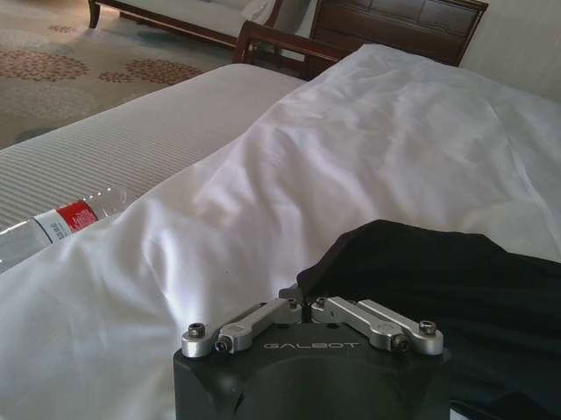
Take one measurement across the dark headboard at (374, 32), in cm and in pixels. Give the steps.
Physical size ≈ 112.6 cm
Edges: (312, 32), (473, 32)
Size in pixels = 473 - 312 = 161 px
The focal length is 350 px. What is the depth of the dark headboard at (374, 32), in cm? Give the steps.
Depth = focal length × physical size / size in pixels = 350 × 112.6 / 161 = 244.8 cm
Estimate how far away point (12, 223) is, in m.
0.46
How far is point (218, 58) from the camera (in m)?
3.01
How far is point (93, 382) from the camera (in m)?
0.17
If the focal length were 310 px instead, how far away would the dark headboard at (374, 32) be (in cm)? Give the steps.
Depth = focal length × physical size / size in pixels = 310 × 112.6 / 161 = 216.8 cm
